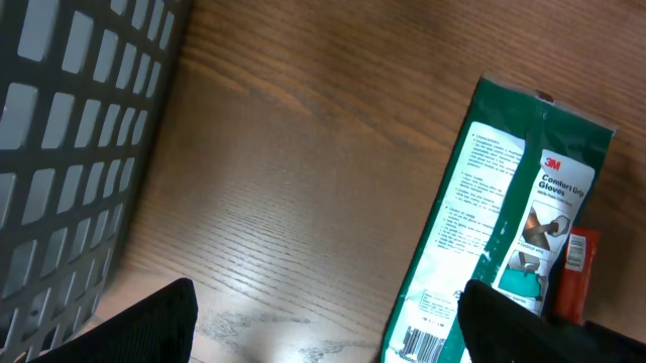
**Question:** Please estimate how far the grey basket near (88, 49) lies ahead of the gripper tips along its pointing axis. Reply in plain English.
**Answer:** The grey basket near (88, 49): 0.093 meters.

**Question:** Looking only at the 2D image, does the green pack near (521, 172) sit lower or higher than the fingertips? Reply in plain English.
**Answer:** In the 2D image, the green pack near (521, 172) appears higher than the fingertips.

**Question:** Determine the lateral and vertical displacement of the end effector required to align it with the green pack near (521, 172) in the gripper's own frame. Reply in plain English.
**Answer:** To center the green pack near (521, 172) on the tool axis, the gripper moves 0.174 meters to the right and 0.048 meters down.

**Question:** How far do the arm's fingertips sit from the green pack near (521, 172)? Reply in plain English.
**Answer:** 0.265 meters away.

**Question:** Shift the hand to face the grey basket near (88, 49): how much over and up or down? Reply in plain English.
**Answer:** Shift it 0.111 meters to the left and 0.061 meters up.

